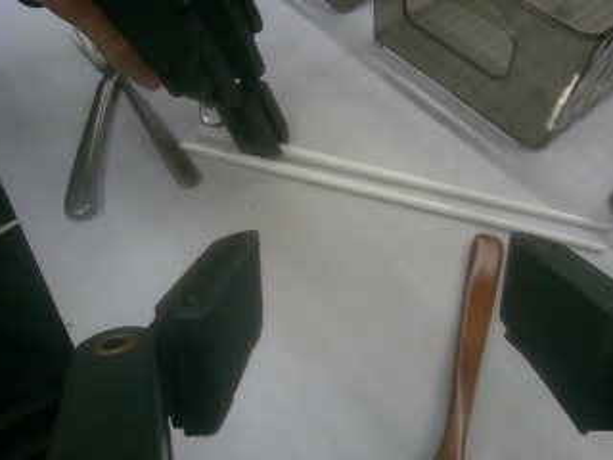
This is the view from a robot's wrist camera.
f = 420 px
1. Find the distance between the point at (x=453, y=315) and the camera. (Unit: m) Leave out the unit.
0.195
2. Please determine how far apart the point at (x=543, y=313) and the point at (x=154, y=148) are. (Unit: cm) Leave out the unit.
24.9
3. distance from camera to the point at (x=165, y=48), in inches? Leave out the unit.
7.2
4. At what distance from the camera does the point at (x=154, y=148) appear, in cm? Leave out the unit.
27.3
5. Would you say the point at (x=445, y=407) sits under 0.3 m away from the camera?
Yep.
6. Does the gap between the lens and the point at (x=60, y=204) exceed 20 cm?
Yep.
